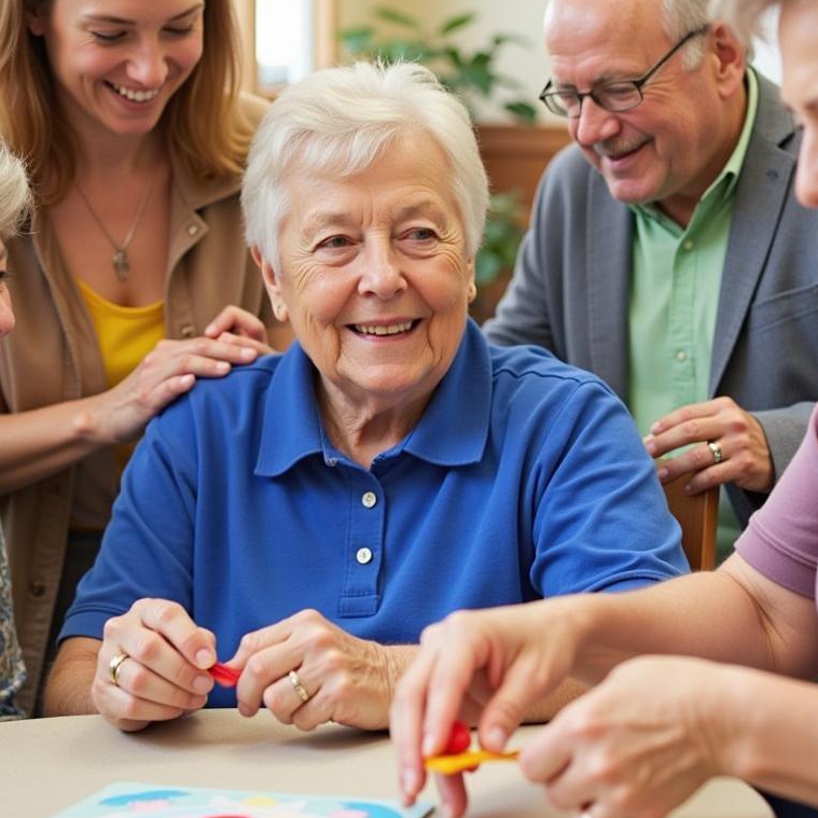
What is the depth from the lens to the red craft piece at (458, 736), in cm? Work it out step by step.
Edge pixels: (462, 722), (448, 755)
Actual size across the line of sight ≈ 3.0 cm
Size in the image = √((462 - 448)² + (755 - 722)²) = 36 px
Focal length ≈ 1640 px
Depth = focal length · actual size / size in the image = 1640 · 3.0 / 36 = 136.7 cm
